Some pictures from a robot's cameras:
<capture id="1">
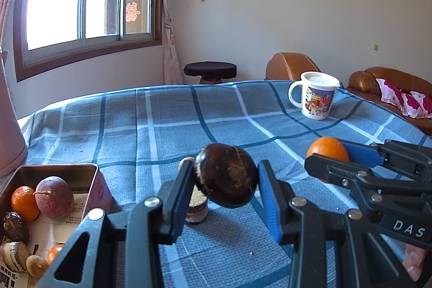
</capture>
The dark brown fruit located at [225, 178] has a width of 3.9 cm.
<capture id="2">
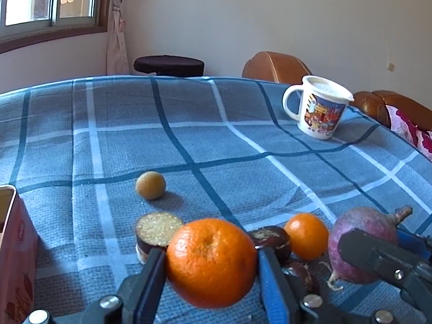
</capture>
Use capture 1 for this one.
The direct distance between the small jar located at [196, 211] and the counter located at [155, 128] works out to 21.9 cm.
